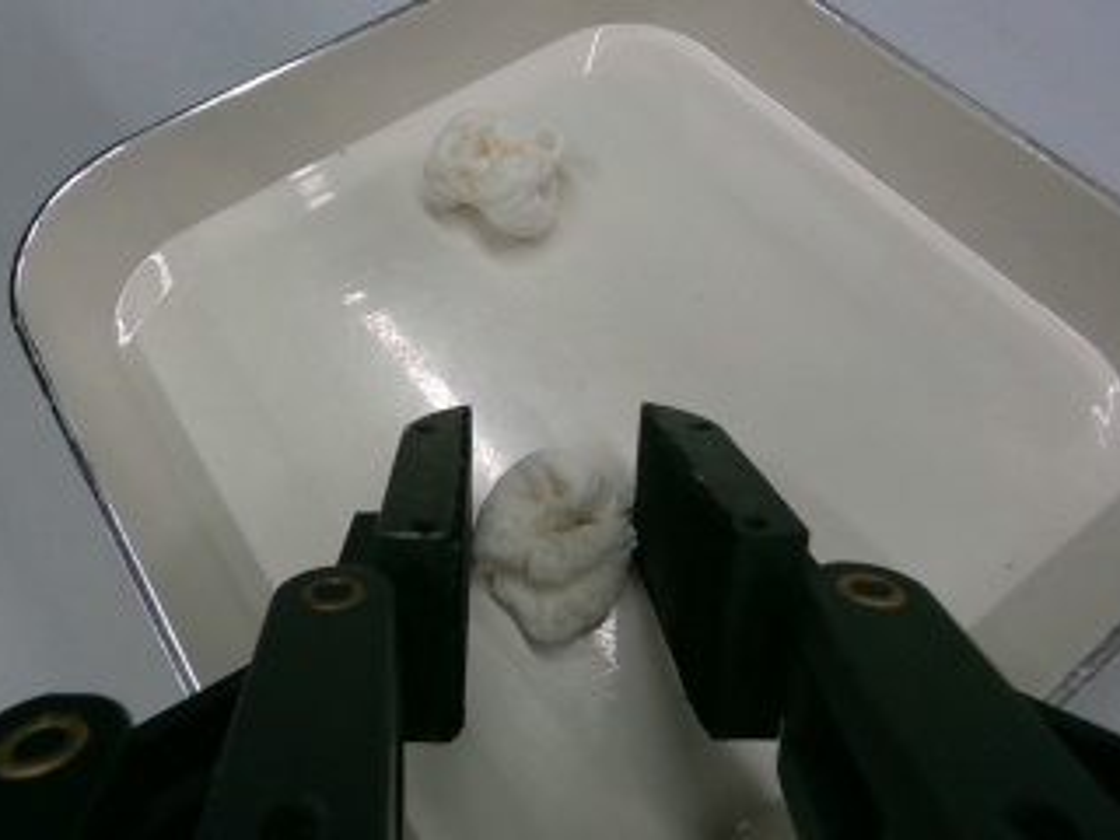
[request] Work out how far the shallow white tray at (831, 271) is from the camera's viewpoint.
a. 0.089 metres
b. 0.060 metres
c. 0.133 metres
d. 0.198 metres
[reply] c
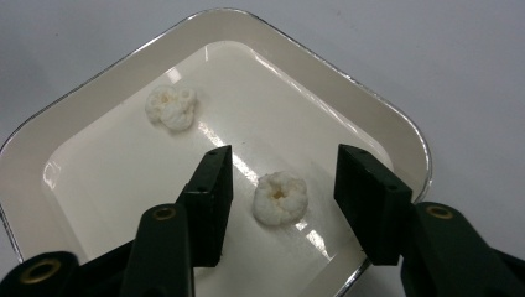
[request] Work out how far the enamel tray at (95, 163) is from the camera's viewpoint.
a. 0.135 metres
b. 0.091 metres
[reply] a
